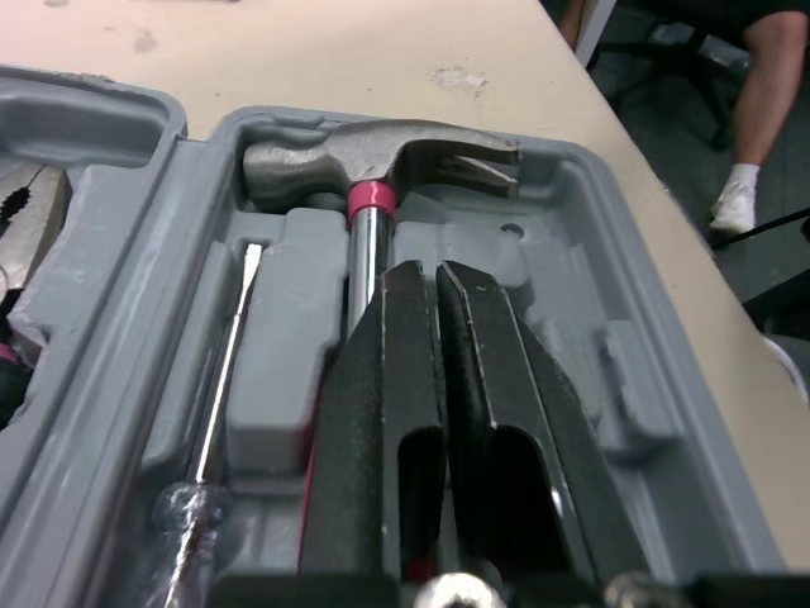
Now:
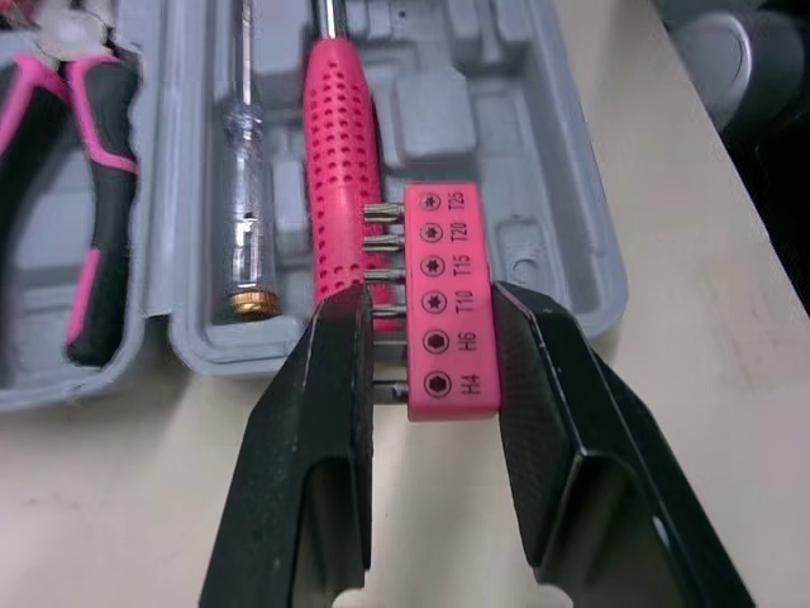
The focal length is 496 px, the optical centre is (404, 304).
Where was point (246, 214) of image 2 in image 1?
out of view
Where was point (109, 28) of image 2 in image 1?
[11, 290]
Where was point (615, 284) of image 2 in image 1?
out of view
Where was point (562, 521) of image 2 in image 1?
on the gripper
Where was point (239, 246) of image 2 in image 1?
out of view
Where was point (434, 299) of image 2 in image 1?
out of view
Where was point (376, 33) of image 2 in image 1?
hidden
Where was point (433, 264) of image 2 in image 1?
out of view
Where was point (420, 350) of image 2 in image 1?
out of view
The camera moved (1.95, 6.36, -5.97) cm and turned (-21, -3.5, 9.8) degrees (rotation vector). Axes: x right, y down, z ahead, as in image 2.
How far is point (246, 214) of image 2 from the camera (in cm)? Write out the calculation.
In image 1: out of view, so can't triangulate
Depth by eye ≈ 14.5 cm
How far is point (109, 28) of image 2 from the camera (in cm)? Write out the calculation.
In image 1: (11, 290)
Lens distortion: too large to triangulate
Depth by eye ≈ 15.6 cm
